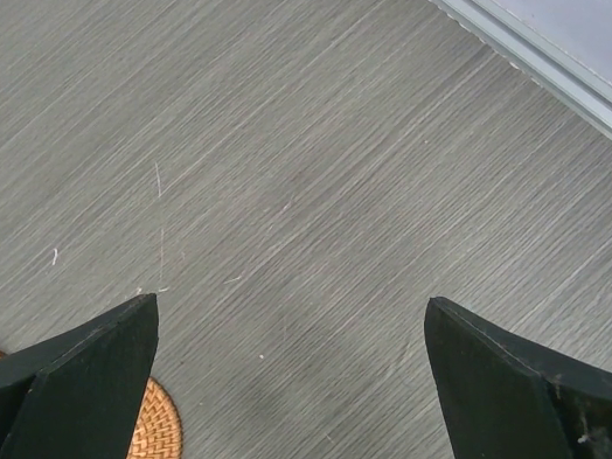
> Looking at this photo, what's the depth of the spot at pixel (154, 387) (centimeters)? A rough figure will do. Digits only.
28
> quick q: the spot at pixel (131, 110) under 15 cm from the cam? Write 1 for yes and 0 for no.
0
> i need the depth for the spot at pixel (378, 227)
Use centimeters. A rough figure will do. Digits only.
30
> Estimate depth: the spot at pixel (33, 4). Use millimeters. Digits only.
397
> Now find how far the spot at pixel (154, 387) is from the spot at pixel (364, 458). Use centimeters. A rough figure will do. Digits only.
13
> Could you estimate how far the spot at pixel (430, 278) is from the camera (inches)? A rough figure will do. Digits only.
11
